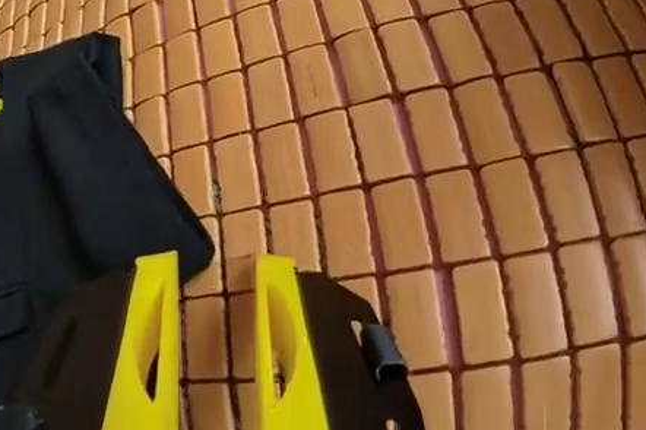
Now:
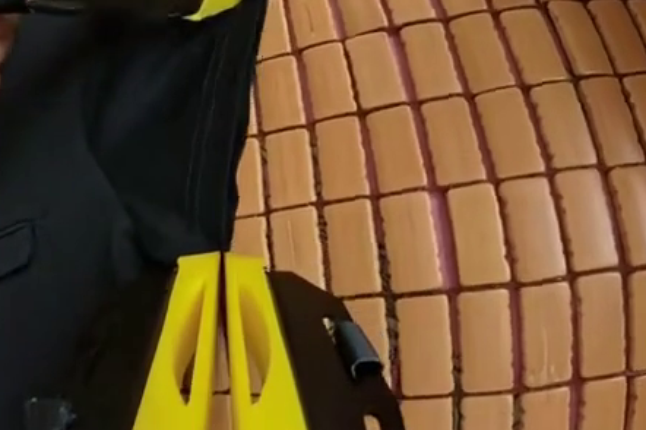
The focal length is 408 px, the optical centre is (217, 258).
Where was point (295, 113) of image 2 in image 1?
[299, 184]
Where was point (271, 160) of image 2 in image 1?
[275, 232]
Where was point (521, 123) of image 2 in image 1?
[525, 196]
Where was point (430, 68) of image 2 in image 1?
[435, 137]
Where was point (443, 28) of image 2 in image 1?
[448, 95]
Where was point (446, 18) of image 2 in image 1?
[450, 84]
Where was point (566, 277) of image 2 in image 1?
[567, 351]
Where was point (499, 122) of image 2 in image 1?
[503, 195]
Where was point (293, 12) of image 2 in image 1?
[295, 76]
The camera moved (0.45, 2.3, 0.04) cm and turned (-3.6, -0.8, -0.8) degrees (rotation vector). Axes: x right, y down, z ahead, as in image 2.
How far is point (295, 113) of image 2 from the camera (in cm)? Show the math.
In image 1: (299, 184)
Lens distortion: too large to triangulate
Depth ≈ 18.4 cm
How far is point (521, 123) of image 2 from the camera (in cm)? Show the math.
In image 1: (525, 196)
Lens distortion: too large to triangulate
Depth ≈ 13.6 cm
